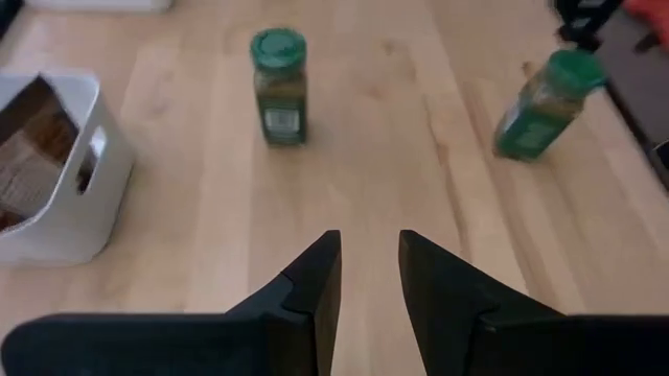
The gripper is lined up with the green-lidded spice jar at <279, 43> once it moves six centimetres left and seven centimetres up.
From where the picture was taken, the green-lidded spice jar at <279, 43> is about twenty-six centimetres away.
